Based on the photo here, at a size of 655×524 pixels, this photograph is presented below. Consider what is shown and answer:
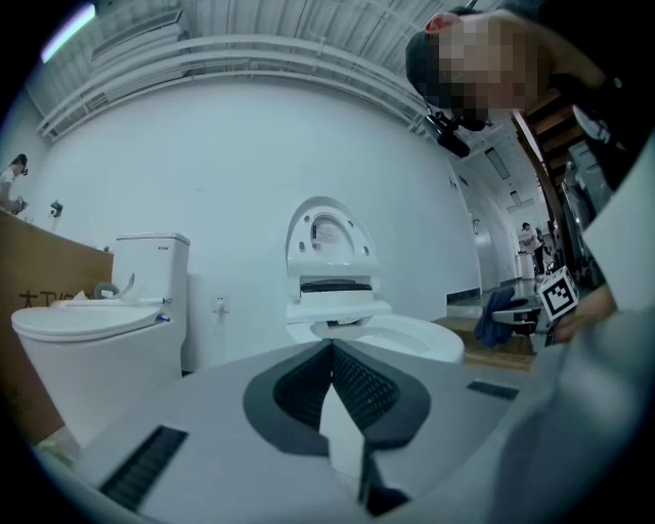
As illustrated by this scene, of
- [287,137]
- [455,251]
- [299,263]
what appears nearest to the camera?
[299,263]

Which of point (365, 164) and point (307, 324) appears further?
point (365, 164)

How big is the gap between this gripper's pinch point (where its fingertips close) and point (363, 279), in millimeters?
551

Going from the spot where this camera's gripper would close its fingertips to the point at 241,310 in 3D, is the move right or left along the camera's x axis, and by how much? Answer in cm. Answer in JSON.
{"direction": "left", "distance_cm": 40.8}

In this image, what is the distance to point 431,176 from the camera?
4.556ft

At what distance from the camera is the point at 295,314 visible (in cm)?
48.3

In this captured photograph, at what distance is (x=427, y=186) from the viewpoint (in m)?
1.307

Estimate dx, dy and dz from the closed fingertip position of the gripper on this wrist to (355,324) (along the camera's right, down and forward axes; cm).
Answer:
(9.4, 17.1, 43.0)

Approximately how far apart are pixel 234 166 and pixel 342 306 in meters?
0.956

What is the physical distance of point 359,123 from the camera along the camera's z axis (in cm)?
115.8

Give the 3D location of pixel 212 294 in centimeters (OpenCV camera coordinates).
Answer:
(-53.4, 14.1, 61.5)

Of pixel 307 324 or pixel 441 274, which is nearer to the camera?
pixel 307 324

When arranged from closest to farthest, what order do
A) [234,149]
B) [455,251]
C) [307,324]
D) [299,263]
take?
[307,324] < [299,263] < [234,149] < [455,251]

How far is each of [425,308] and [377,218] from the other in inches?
29.68

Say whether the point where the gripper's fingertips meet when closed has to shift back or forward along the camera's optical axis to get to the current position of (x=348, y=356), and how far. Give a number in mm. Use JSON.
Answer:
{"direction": "back", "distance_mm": 21}

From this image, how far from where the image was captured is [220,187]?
2.281 ft

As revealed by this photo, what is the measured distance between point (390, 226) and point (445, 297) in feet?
2.658

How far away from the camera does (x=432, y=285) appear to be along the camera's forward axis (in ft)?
3.562

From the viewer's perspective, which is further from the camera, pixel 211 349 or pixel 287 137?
pixel 287 137

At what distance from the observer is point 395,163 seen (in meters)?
1.194

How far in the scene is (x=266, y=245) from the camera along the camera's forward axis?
0.733 m

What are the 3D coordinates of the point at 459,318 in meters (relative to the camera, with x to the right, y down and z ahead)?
(1.070, 0.449, 1.000)

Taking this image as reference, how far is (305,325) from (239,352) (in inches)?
16.93

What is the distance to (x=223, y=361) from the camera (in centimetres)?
57.3

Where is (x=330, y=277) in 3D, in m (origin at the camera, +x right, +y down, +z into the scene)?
(0.009, 0.055, 0.594)

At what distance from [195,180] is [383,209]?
119.1 cm

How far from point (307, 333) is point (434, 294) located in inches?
44.20
